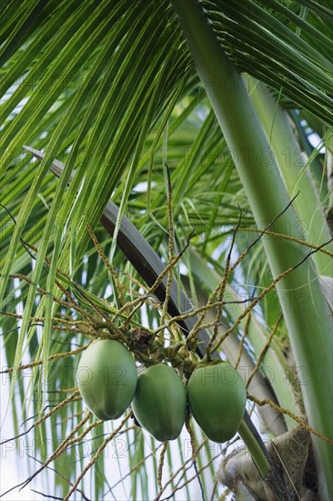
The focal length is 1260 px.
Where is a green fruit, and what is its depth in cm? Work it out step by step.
Pixel: (216, 400)
Endpoints: (212, 364), (223, 441)
Size in pixels = √((223 - 212)² + (441 - 364)²) = 78 px
True size ≈ 20.3 cm
Distance from the camera = focal length · true size / size in pixels = 1260 · 20.3 / 78 = 327.9 cm
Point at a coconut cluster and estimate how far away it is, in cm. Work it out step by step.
Pixel: (160, 393)
Endpoints: (76, 374), (244, 411)
Size in pixels = √((244 - 76)² + (411 - 374)²) = 172 px
True size ≈ 44.3 cm
Distance from the camera = focal length · true size / size in pixels = 1260 · 44.3 / 172 = 324.5 cm
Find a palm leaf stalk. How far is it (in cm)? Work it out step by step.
Pixel: (177, 299)
Endpoints: (33, 148), (278, 482)
Size in pixels = √((278 - 33)² + (482 - 148)²) = 414 px
True size ≈ 127.6 cm
Distance from the camera = focal length · true size / size in pixels = 1260 · 127.6 / 414 = 388.3 cm
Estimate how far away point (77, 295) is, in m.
3.385
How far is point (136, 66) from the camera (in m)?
3.865
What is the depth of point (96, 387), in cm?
315.8
